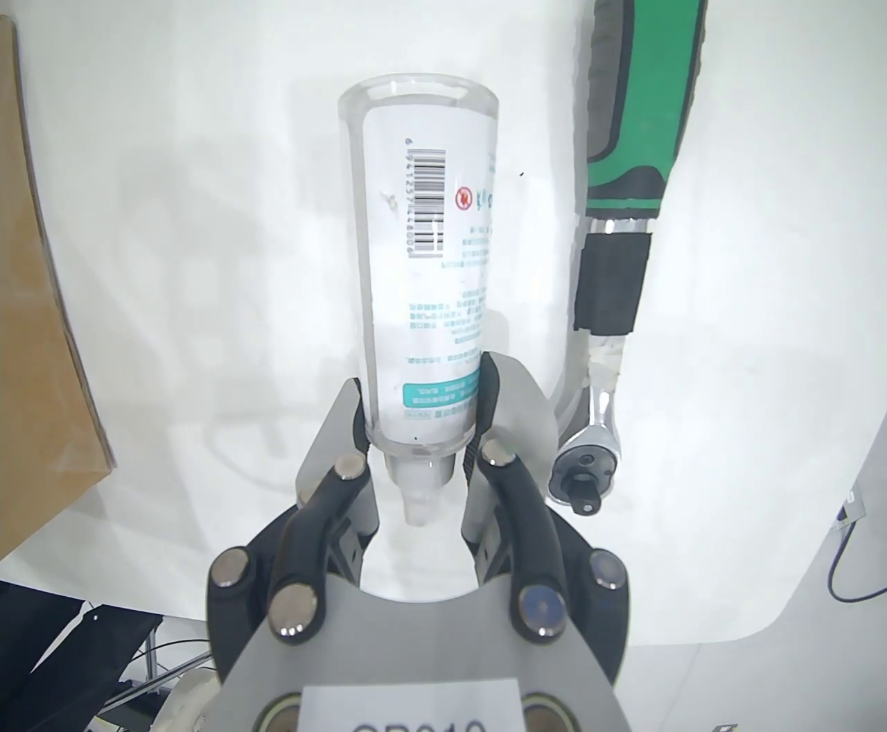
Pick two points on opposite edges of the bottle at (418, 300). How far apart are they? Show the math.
Actual span ≈ 13.2 cm
Opposite edges: (418, 74), (418, 525)
Span in the image = 525 - 74 = 451 px
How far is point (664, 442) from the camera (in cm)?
15.1
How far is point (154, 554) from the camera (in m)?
0.247
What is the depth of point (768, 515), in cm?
16.1
